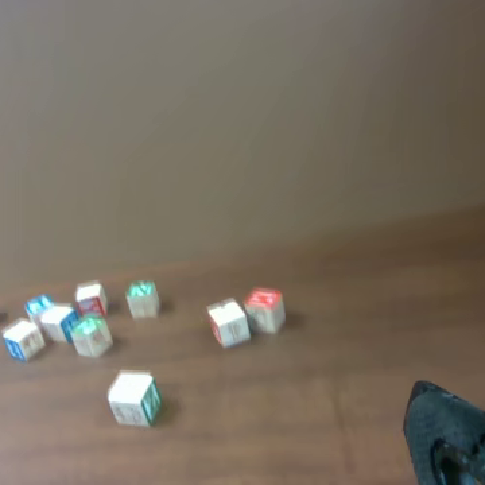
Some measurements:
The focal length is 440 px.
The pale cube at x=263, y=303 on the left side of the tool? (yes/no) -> No.
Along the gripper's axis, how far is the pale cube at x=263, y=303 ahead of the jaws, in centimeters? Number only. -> 30.0
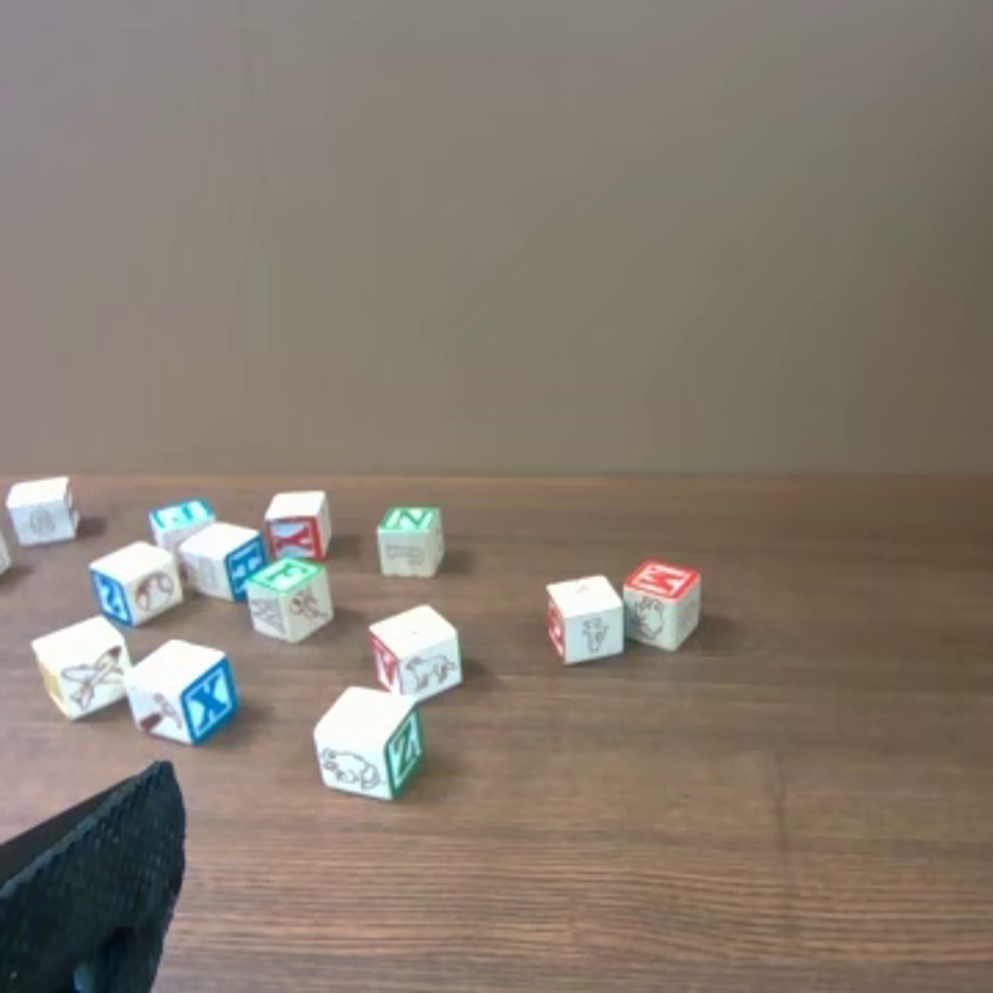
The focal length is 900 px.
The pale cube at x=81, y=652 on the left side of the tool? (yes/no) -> Yes.
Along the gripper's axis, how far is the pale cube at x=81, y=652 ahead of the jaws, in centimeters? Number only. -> 25.3
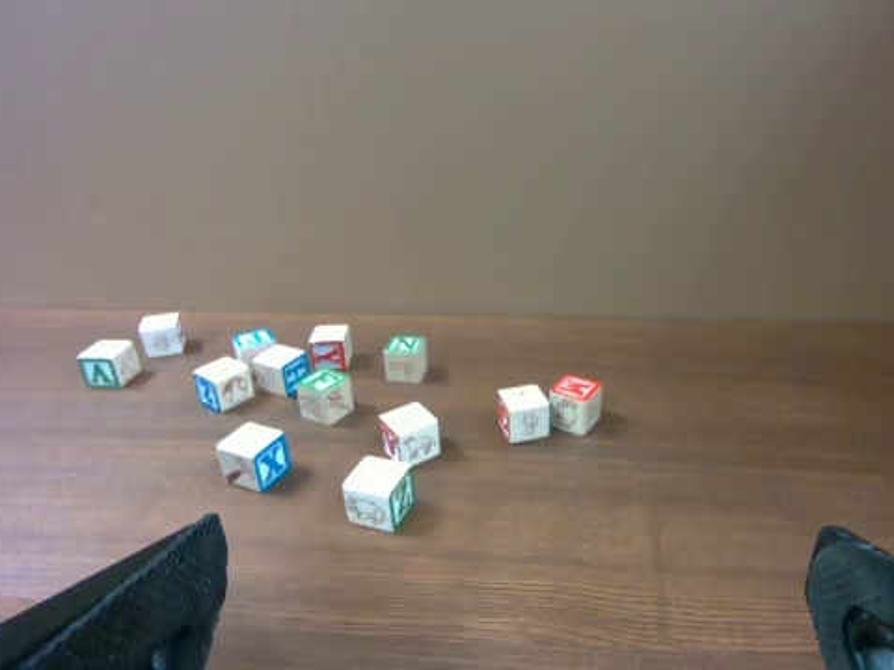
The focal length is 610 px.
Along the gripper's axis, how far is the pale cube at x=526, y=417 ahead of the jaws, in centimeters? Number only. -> 29.0
